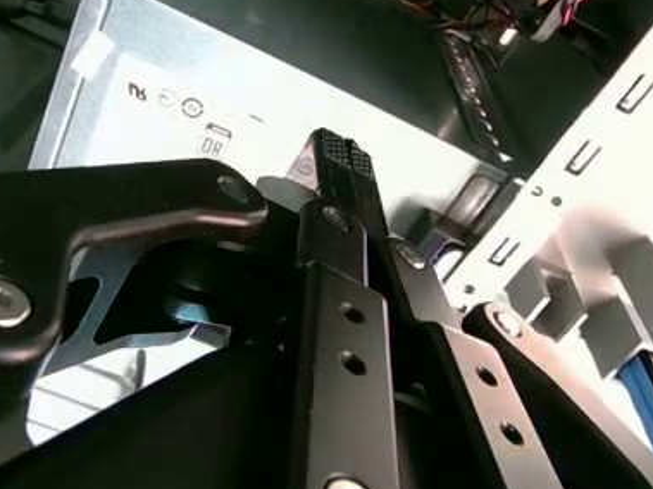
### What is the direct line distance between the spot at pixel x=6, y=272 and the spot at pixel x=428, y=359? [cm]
5.9 centimetres

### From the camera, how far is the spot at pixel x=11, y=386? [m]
0.069 metres

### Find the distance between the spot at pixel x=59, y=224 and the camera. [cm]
8.5 centimetres

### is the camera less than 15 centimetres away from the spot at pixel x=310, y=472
yes

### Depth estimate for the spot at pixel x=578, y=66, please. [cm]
21.8 centimetres

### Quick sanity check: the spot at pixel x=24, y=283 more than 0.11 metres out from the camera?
no

